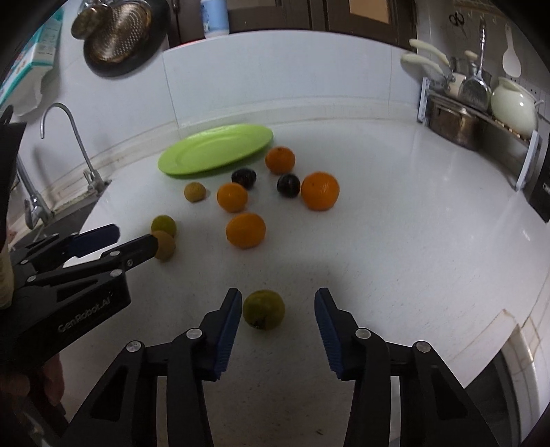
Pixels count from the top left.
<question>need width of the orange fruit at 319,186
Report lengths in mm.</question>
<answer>The orange fruit at 319,186: about 39 mm.</answer>
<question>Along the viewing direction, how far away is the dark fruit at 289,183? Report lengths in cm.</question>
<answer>Looks like 22.9 cm.</answer>
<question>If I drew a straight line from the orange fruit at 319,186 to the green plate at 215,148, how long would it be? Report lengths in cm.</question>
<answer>Around 26.4 cm, point to point.</answer>
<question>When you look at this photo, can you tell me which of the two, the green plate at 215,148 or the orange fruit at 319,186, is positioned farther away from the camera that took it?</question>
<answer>The green plate is the more distant one.</answer>
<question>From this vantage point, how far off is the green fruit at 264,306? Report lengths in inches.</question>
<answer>That's 5.0 in.</answer>
